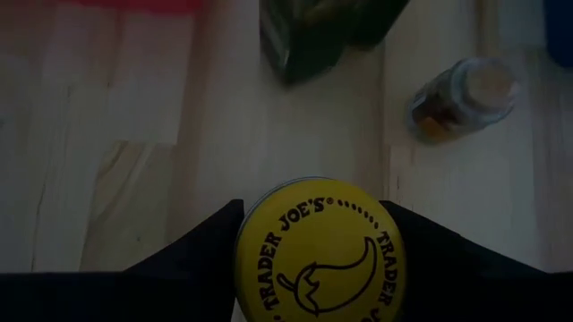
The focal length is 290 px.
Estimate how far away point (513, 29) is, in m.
0.230
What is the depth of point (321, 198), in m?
0.075
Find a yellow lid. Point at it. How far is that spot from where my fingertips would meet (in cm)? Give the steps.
Where the fingertips would meet: pixel (316, 212), depth ≈ 10.9 cm
Yellow lid: pixel (320, 260), depth ≈ 7.1 cm
Ahead = object depth − fingertip depth = 7.1 − 10.9 = -3.8 cm
Right of the fingertips ≈ -0.2 cm
Down from the fingertips ≈ 0.6 cm
Distance = √(ahead² + right² + down²) = √((-3.8)² + (-0.2)² + 0.6²) = 3.9 cm
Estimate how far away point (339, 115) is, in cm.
20.3
